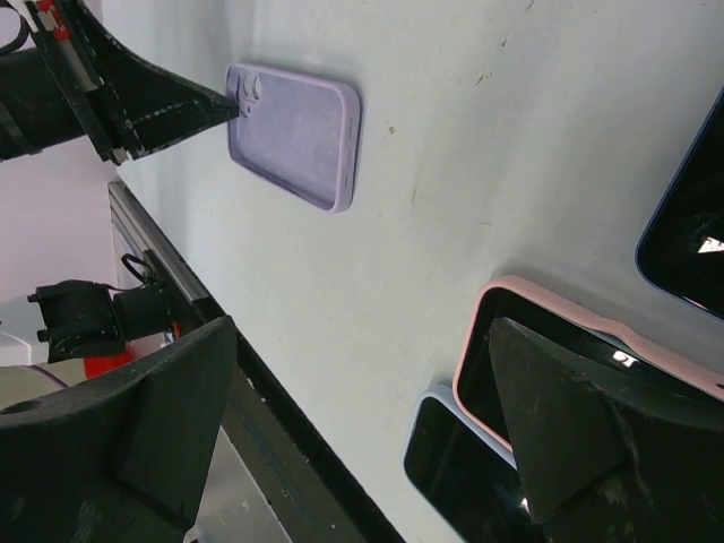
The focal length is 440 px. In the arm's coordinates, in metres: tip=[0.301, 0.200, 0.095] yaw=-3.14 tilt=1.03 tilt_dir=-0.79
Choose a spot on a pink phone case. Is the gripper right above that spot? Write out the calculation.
Pink phone case: pixel (660, 356)
Going straight down, the gripper lands at: (483, 288)
Offset right in the picture ≈ 0.069 m
Offset up in the picture ≈ -0.010 m
Picture right, in the arm's axes = (cos(yaw), sin(yaw)) = (cos(-3.14), sin(-3.14)) = (-1.000, -0.002)
Picture up, in the arm's axes = (-sin(yaw), cos(yaw)) = (0.002, -1.000)
Move = offset right * picture right + offset up * picture up = 0.069 * (-1.000, -0.002) + (-0.010) * (0.002, -1.000) = (-0.069, 0.010) m
Goal = tip + move = (0.301, 0.200) + (-0.069, 0.010) = (0.232, 0.210) m
Distance to move = sqrt((-0.069)^2 + 0.010^2) = 0.070 m
Lined up (within 0.02 m)? 0.070 >= 0.02, so no
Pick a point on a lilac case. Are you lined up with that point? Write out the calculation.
Lilac case: pixel (295, 132)
Going straight down, the gripper lands at: (483, 288)
Offset right in the picture ≈ -0.162 m
Offset up in the picture ≈ 0.075 m
Picture right, in the arm's axes = (cos(yaw), sin(yaw)) = (cos(-3.14), sin(-3.14)) = (-1.000, -0.002)
Picture up, in the arm's axes = (-sin(yaw), cos(yaw)) = (0.002, -1.000)
Move = offset right * picture right + offset up * picture up = -0.162 * (-1.000, -0.002) + 0.075 * (0.002, -1.000) = (0.162, -0.075) m
Goal = tip + move = (0.301, 0.200) + (0.162, -0.075) = (0.463, 0.125) m
Distance to move = sqrt(0.162^2 + (-0.075)^2) = 0.179 m
Lined up (within 0.02 m)? 0.179 >= 0.02, so no
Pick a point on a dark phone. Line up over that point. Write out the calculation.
Dark phone: pixel (479, 396)
Going straight down, the gripper lands at: (483, 288)
Offset right in the picture ≈ -0.001 m
Offset up in the picture ≈ -0.053 m
Picture right, in the arm's axes = (cos(yaw), sin(yaw)) = (cos(-3.14), sin(-3.14)) = (-1.000, -0.002)
Picture up, in the arm's axes = (-sin(yaw), cos(yaw)) = (0.002, -1.000)
Move = offset right * picture right + offset up * picture up = -0.001 * (-1.000, -0.002) + (-0.053) * (0.002, -1.000) = (0.001, 0.053) m
Goal = tip + move = (0.301, 0.200) + (0.001, 0.053) = (0.302, 0.253) m
Distance to move = sqrt(0.001^2 + 0.053^2) = 0.053 m
Lined up before the move (within 0.02 m)? 0.053 >= 0.02, so no
